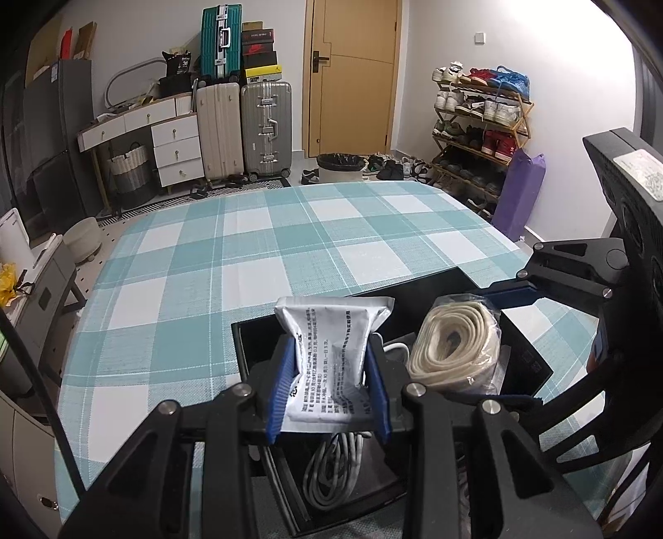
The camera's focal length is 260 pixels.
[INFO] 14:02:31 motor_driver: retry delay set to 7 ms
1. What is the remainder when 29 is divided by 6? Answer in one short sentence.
The remainder is 5.
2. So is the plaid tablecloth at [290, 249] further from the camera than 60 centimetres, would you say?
no
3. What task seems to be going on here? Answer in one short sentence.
The gripper seems to be picking up a printed packet from, or placing it into, a black tray that also holds cables.
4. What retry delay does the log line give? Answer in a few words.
7 ms
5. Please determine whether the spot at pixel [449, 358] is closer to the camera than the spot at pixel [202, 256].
yes
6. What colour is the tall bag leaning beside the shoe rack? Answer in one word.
Purple
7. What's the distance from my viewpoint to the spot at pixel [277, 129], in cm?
The scene depth at the spot at pixel [277, 129] is 153.9 centimetres.
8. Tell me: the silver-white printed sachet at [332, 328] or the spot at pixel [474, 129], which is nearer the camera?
Of the silver-white printed sachet at [332, 328] and the spot at pixel [474, 129], the lower depth value goes to the silver-white printed sachet at [332, 328].
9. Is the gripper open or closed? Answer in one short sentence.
It is closed around a white printed packet.
